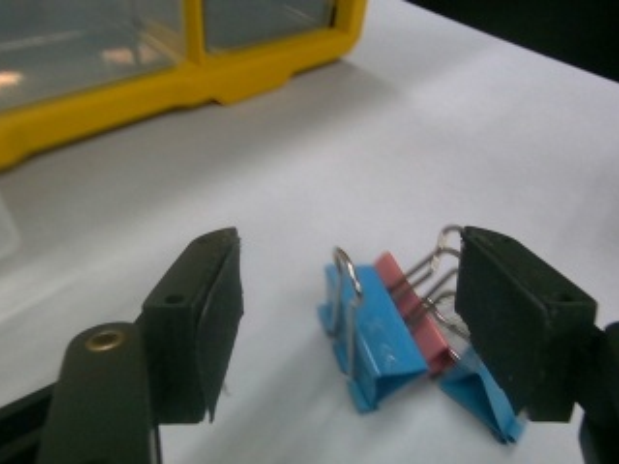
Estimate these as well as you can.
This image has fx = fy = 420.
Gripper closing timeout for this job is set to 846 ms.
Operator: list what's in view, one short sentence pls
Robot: Some binder clips, a yellow-framed container with clear panels, and two dark gripper fingers over a white surface.
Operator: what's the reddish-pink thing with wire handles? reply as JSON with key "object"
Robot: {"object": "binder clip"}
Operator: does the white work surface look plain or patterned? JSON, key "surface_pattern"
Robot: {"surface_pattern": "plain"}
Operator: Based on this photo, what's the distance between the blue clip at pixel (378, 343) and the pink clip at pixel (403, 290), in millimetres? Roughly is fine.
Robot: 29 mm
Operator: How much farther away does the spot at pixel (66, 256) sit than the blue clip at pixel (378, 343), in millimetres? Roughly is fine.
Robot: 40 mm
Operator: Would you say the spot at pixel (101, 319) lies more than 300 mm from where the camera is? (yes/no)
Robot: No
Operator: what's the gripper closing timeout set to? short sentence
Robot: The gripper closing timeout is 846 ms.
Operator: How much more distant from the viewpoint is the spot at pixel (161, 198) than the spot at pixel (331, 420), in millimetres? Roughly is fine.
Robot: 61 mm
